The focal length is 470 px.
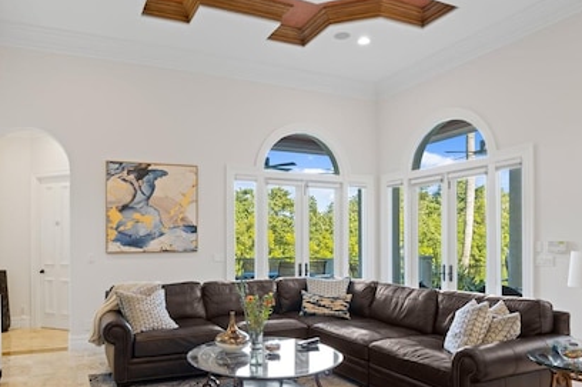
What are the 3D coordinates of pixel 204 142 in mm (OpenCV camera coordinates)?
(-1168, -677, 6225)

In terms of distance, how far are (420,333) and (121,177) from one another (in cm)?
382

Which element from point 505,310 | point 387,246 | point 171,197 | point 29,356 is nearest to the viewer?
point 505,310

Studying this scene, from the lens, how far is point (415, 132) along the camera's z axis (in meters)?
6.81

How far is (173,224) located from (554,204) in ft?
14.0

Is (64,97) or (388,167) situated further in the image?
(388,167)

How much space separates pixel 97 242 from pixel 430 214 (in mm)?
4422

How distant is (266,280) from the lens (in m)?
5.67

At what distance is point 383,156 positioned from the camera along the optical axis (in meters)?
7.44

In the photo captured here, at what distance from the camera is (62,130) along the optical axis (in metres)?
5.38

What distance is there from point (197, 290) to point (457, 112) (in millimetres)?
3899

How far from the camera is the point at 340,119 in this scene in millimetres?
7313

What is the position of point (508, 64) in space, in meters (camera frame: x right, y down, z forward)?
(2.41, -1.42, 5.59)

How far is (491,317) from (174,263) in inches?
148

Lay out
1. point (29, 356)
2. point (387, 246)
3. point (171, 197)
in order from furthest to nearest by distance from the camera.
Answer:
1. point (387, 246)
2. point (171, 197)
3. point (29, 356)

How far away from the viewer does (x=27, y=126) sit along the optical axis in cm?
522

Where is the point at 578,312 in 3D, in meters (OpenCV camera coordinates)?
(2.75, 1.16, 4.70)

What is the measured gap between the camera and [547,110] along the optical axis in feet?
16.9

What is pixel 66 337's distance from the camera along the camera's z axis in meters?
6.01

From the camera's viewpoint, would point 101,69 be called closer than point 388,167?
Yes

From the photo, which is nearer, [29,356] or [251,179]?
[29,356]

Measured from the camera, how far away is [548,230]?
5024 millimetres

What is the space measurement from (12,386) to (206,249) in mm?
2762
